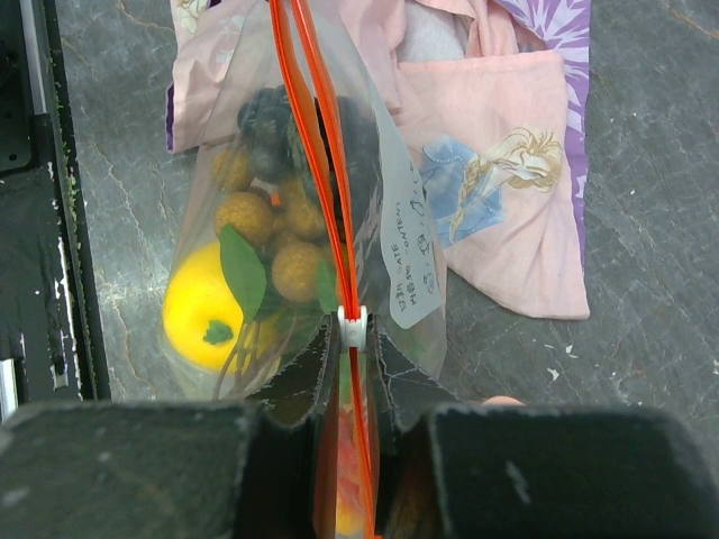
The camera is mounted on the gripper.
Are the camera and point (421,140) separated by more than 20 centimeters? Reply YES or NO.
YES
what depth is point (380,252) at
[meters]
Roughly 0.187 meters.
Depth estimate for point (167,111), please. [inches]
It's 15.0 inches away.
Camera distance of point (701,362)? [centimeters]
36.9 centimeters or so.
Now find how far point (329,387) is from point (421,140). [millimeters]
approx 295 millimeters
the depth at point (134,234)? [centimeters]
It's 36.8 centimeters away.
